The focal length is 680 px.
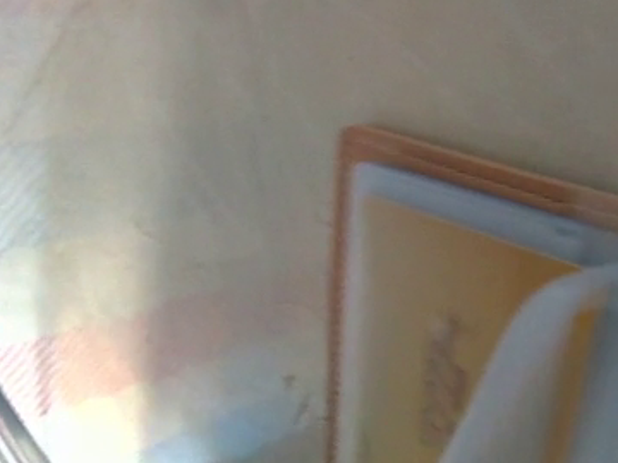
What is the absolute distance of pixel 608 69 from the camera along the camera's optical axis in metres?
0.10

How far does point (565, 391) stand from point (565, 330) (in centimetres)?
1.2

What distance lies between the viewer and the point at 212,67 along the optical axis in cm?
19.3

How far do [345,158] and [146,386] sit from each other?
0.16m

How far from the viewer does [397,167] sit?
0.476 feet

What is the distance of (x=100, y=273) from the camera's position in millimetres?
286

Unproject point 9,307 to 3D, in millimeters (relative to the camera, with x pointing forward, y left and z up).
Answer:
(404, 173, -45)

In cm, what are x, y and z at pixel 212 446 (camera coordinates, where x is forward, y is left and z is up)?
(23.9, 3.5, -7.7)

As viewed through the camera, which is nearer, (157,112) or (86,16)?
(157,112)

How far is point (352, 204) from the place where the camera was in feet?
0.52

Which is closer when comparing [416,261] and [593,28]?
[593,28]

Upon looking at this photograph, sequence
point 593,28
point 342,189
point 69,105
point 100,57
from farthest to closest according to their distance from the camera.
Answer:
1. point 69,105
2. point 100,57
3. point 342,189
4. point 593,28

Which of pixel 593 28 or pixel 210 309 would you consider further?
pixel 210 309

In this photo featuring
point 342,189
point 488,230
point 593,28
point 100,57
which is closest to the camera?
point 593,28

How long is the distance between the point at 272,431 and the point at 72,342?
16.2cm

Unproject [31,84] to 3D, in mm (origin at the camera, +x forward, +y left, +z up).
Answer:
(302, 117, 61)

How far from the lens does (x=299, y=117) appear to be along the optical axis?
0.550ft

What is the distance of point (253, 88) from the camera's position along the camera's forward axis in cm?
18.0

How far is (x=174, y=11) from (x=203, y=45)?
17mm

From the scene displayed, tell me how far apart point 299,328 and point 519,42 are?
9.7 cm

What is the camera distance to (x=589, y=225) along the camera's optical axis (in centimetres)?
11.2

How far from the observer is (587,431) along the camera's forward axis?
11.1cm

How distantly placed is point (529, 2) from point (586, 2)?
0.42 inches
